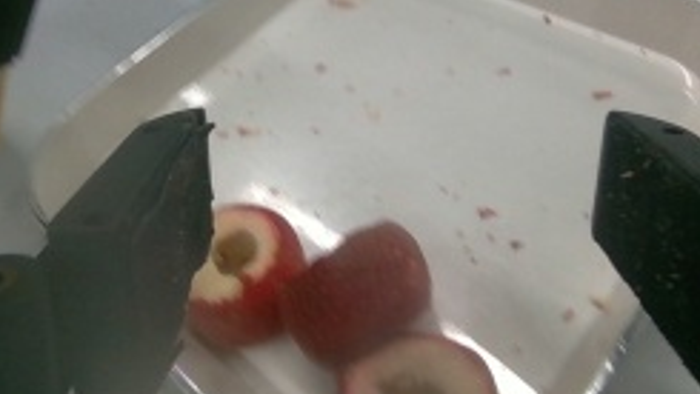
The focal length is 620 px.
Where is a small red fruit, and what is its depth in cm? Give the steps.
Location: (252, 261)
Edge pixels: (224, 345), (269, 210)
Size in pixels = sqrt((269 - 224)^2 + (345 - 210)^2) = 142 px
Actual size ≈ 3.0 cm
Distance from the camera = focal length * actual size / size in pixels = 620 * 3.0 / 142 = 13.1 cm
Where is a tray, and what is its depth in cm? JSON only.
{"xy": [410, 61], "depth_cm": 18.6}
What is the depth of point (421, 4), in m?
0.20
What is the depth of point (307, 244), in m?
0.15
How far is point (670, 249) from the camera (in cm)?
7.8
